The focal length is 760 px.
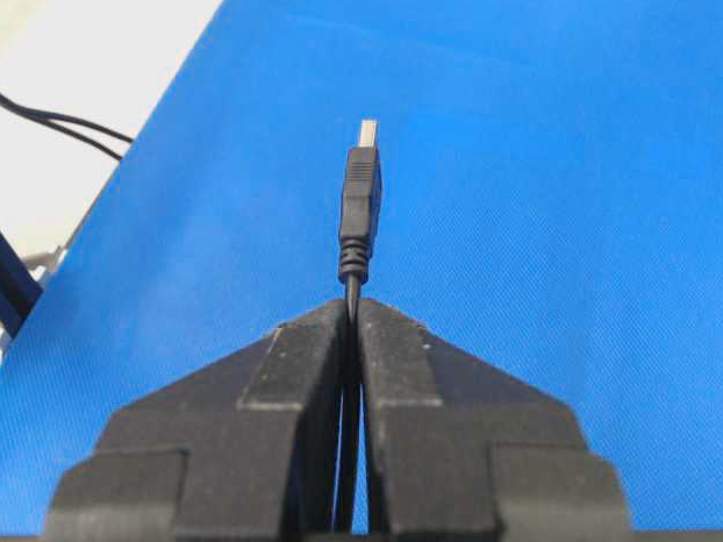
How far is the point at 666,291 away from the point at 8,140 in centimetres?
26.9

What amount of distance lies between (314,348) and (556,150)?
0.207 m

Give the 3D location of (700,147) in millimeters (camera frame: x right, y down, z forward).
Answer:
(131, -48, 293)

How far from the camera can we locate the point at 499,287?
0.266 meters

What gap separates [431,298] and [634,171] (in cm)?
9.5

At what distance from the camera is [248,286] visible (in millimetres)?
255

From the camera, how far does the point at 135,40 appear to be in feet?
1.162

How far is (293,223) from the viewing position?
0.268 metres

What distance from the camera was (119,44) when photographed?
1.158 feet

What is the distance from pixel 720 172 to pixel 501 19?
108 mm

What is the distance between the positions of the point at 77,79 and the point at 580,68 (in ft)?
0.719

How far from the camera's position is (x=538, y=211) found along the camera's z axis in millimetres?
282

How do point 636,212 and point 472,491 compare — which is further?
point 636,212

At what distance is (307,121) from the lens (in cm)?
29.0

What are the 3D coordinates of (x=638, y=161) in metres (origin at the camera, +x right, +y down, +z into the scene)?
(0.106, -0.042, 0.290)

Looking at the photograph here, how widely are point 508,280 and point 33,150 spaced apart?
7.99 inches

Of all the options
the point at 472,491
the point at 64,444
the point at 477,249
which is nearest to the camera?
the point at 472,491

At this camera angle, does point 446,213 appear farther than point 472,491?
Yes

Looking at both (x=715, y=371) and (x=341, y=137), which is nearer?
(x=715, y=371)

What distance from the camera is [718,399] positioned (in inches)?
9.49

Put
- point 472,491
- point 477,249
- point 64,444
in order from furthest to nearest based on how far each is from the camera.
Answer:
1. point 477,249
2. point 64,444
3. point 472,491

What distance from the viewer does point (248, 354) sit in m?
0.106

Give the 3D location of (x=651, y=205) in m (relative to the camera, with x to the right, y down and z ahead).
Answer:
(0.107, -0.024, 0.281)
